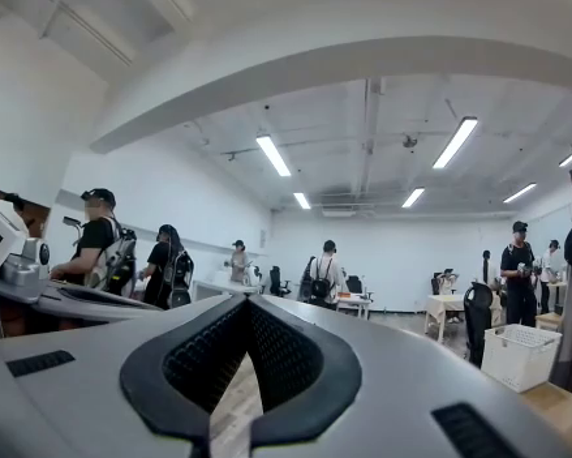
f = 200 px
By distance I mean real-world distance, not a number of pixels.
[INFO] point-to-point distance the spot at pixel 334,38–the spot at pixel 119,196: 2.45 m
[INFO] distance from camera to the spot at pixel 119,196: 1.72 m
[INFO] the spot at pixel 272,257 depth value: 6.01 m
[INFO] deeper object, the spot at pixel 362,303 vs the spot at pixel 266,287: the spot at pixel 266,287
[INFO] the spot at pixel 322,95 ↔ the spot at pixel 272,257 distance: 4.65 m
